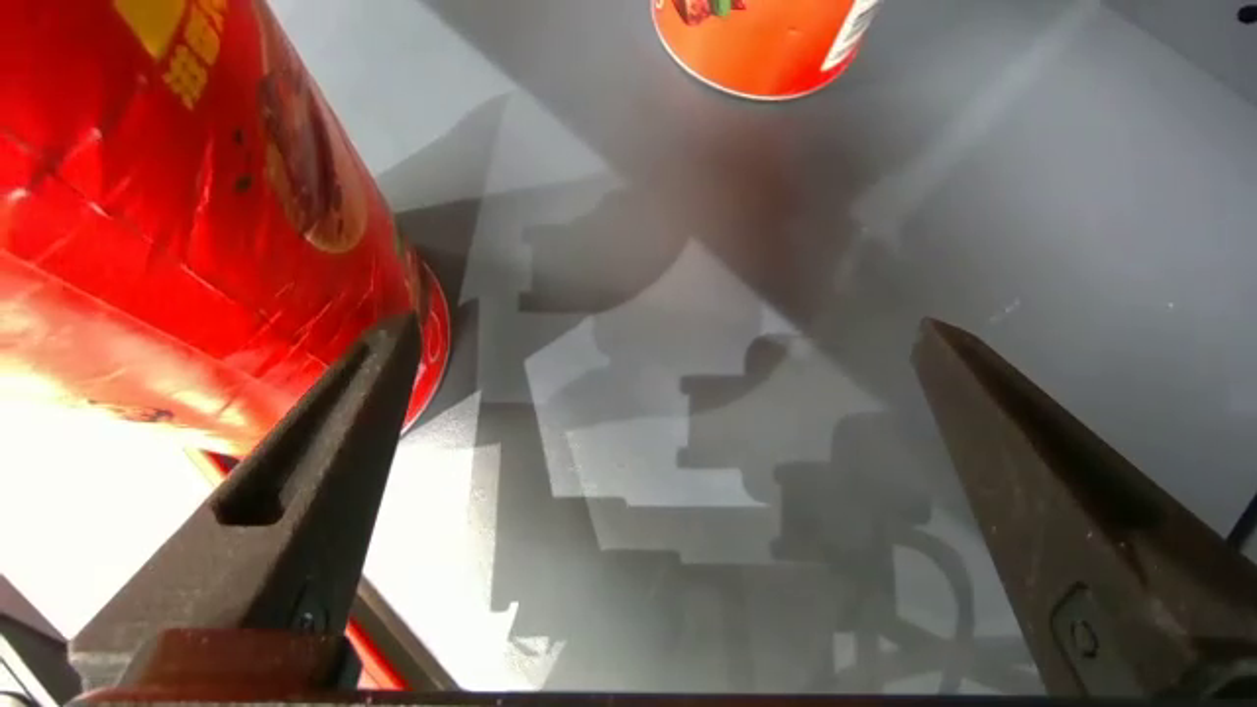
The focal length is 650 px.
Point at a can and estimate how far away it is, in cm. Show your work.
Location: (766, 50)
Endpoints: (668, 50), (857, 50)
Span in the image = 857 - 668 = 189 px
True span ≈ 6.0 cm
Distance from the camera = focal length * true span / span in the image = 650 * 6.0 / 189 = 20.6 cm
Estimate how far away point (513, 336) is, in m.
0.192
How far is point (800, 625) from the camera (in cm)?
17.0
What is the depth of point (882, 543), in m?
0.176
